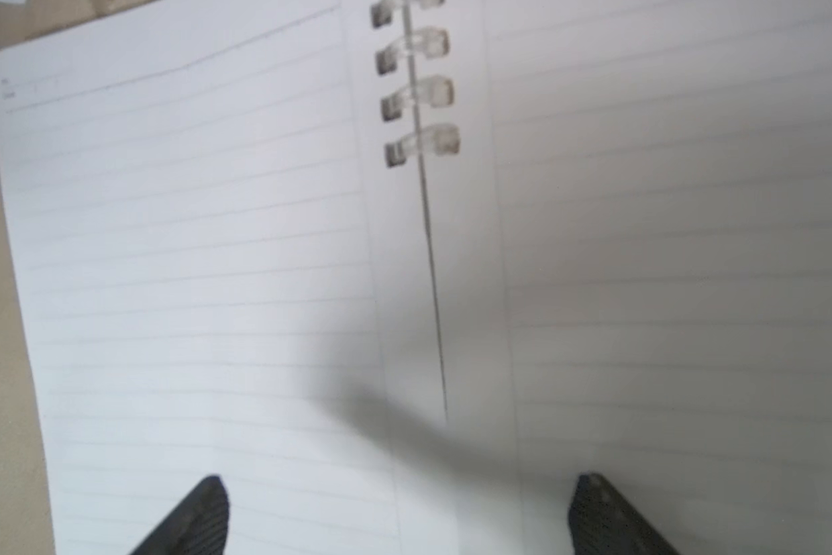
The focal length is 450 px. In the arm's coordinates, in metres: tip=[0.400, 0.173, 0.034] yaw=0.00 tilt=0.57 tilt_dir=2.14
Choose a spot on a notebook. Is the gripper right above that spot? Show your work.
Notebook: pixel (569, 172)
Going straight down, the gripper lands at: (427, 472)
Gap right in the picture ≈ 0.034 m
Gap up in the picture ≈ 0.068 m
Picture right, in the arm's axes = (cos(yaw), sin(yaw)) = (cos(0.00), sin(0.00)) = (1.000, 0.000)
Picture up, in the arm's axes = (-sin(yaw), cos(yaw)) = (0.000, 1.000)
Move = gap right · picture right + gap up · picture up = 0.034 · (1.000, 0.000) + 0.068 · (0.000, 1.000) = (0.034, 0.068) m
Goal = tip + move = (0.400, 0.173) + (0.034, 0.068) = (0.434, 0.241) m
Length of the move = √(0.034² + 0.068²) = 0.076 m
Lined up (within 0.02 m)? 0.076 ≥ 0.02, so no
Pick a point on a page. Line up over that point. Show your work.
Page: pixel (215, 222)
Going straight down, the gripper lands at: (427, 472)
Gap right in the picture ≈ -0.063 m
Gap up in the picture ≈ 0.060 m
Picture right, in the arm's axes = (cos(yaw), sin(yaw)) = (cos(0.00), sin(0.00)) = (1.000, 0.000)
Picture up, in the arm's axes = (-sin(yaw), cos(yaw)) = (0.000, 1.000)
Move = gap right · picture right + gap up · picture up = -0.063 · (1.000, 0.000) + 0.060 · (0.000, 1.000) = (-0.063, 0.060) m
Goal = tip + move = (0.400, 0.173) + (-0.063, 0.060) = (0.337, 0.233) m
Length of the move = √((-0.063)² + 0.060²) = 0.087 m
Lined up before moving (within 0.02 m)? 0.087 ≥ 0.02, so no
